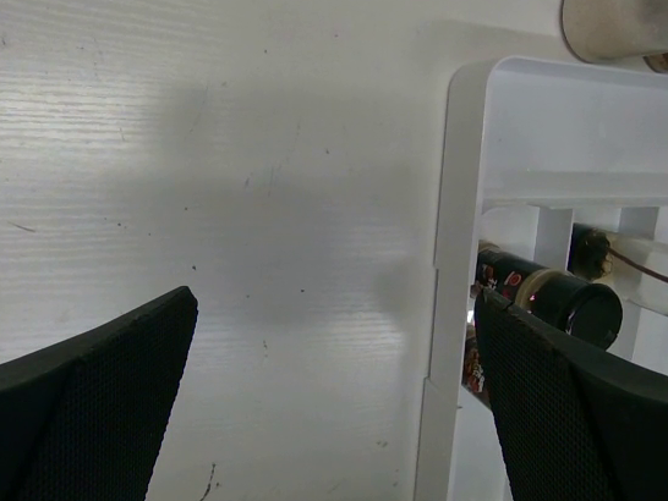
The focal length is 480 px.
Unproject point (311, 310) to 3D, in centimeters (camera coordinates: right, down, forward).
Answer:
(-1.4, 3.8, 30.7)

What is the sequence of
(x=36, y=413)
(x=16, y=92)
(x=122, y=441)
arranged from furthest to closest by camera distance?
(x=16, y=92) → (x=122, y=441) → (x=36, y=413)

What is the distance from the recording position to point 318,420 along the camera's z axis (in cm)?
32.9

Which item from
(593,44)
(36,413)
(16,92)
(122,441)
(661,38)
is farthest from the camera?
(593,44)

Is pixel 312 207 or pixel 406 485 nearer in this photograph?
pixel 312 207

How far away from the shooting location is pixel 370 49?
0.28 metres

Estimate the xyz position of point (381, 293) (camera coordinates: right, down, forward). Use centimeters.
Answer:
(3.1, 2.9, 32.0)

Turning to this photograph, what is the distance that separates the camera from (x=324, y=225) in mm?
296

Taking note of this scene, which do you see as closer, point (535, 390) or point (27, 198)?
point (535, 390)

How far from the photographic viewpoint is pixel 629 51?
0.954 feet

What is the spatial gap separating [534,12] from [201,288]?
275 millimetres

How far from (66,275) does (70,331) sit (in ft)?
0.10

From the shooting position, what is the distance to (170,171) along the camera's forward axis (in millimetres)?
261

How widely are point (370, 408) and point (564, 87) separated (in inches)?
10.33

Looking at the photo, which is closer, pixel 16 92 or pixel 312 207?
pixel 16 92

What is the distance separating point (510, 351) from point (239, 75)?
0.21 m

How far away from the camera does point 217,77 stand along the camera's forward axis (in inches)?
10.12

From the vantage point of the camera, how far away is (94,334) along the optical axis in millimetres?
105

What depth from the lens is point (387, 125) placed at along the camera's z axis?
0.961 ft

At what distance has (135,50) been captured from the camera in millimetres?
242

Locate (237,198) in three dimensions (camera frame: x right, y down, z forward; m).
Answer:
(-0.055, -0.030, 0.276)

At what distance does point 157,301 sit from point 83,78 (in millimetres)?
165

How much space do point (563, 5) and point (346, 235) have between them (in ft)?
0.70
